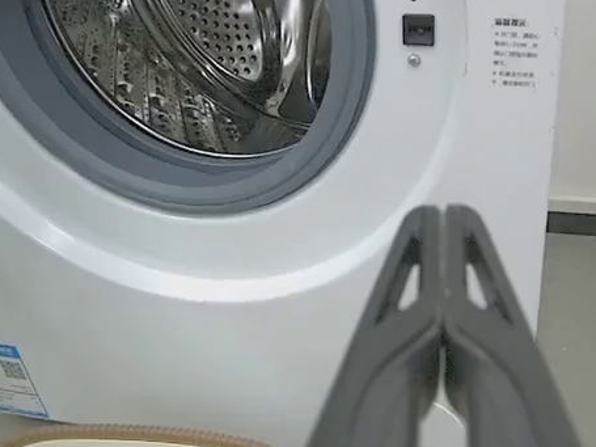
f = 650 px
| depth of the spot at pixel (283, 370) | 62.9 centimeters. |
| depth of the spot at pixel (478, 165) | 44.9 centimeters. |
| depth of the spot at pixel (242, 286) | 60.2 centimeters. |
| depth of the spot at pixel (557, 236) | 102.7 centimeters. |
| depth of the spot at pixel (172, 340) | 65.4 centimeters. |
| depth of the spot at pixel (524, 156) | 43.3 centimeters. |
